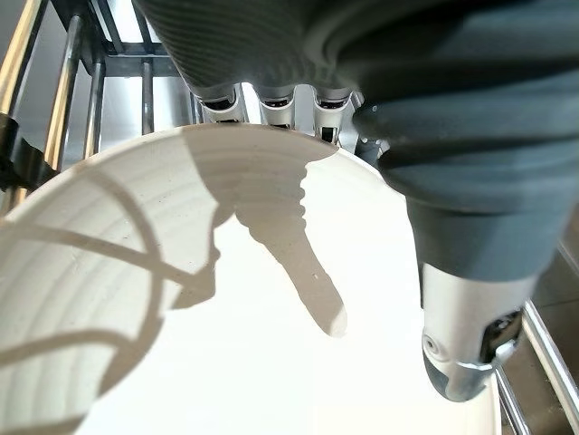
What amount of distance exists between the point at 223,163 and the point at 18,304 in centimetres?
9.5

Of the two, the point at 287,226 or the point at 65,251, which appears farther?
the point at 287,226

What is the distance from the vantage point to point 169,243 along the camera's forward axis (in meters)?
0.138

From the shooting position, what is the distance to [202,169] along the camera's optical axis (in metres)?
0.133

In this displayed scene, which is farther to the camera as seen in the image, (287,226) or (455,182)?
(287,226)

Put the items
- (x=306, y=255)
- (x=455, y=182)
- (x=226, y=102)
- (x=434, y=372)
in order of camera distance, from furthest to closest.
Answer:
(x=306, y=255) → (x=226, y=102) → (x=434, y=372) → (x=455, y=182)

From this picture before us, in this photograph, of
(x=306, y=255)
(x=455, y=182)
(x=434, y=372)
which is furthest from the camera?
(x=306, y=255)

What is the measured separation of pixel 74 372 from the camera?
116 mm

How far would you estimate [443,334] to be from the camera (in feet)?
0.247

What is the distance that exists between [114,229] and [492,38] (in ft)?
0.445

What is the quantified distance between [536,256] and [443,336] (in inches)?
1.20

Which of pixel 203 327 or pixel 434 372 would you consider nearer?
pixel 434 372

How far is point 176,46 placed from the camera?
0.078 meters

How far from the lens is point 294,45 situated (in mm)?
66

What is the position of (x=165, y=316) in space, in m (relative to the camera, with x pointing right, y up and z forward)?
(-0.064, -0.040, 0.138)

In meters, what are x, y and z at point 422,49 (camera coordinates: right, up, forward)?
(0.020, 0.030, 0.046)

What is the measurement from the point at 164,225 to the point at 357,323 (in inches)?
4.66

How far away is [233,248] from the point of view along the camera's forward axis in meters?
0.152

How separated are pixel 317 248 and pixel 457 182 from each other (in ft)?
0.376

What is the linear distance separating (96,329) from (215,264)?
57 millimetres

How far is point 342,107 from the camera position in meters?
0.141

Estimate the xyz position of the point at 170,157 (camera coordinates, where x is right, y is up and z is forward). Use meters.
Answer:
(-0.054, 0.033, 0.121)

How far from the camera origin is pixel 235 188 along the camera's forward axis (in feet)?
0.477
